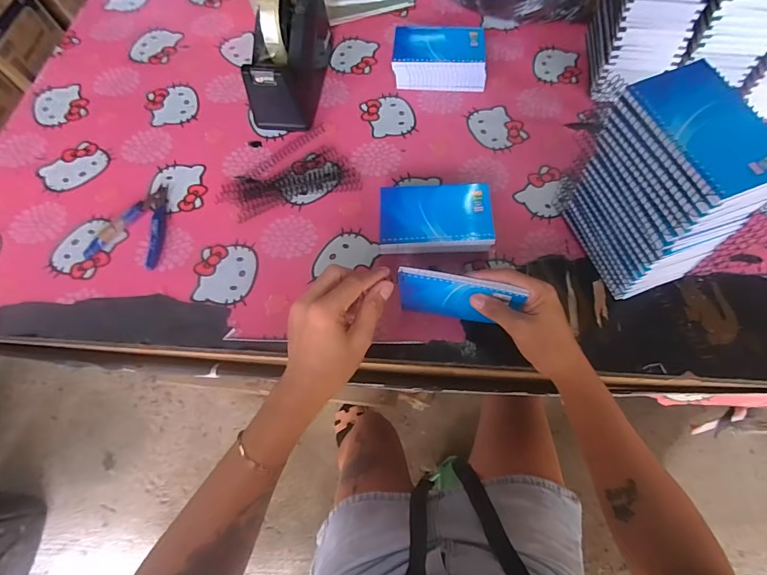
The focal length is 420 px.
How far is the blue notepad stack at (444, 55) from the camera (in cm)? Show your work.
Edge pixels: (391, 60), (486, 60)
True size ≈ 14.0 cm
Size in the image = 486 − 391 = 95 px
Depth = focal length × true size / size in the image = 420 × 14.0 / 95 = 61.9 cm
